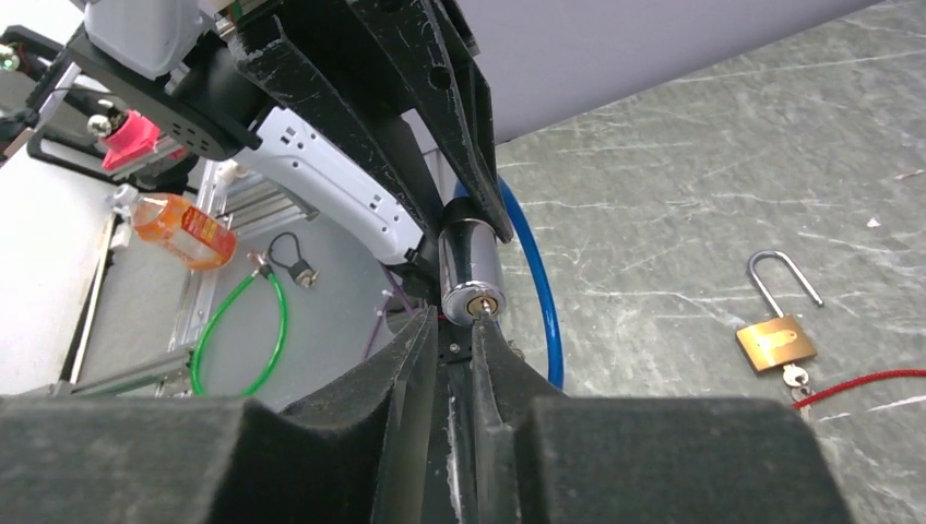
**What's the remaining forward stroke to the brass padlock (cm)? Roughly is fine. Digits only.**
16

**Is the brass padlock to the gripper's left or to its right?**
right

